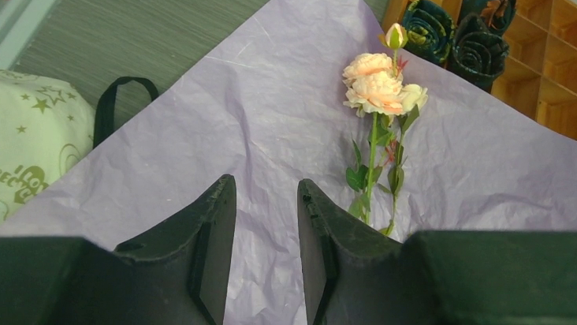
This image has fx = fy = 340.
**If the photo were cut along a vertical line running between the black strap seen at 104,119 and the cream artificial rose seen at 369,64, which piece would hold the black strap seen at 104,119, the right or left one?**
left

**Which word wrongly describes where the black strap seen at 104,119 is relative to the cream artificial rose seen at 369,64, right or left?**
right

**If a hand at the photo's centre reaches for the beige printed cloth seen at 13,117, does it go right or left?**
left

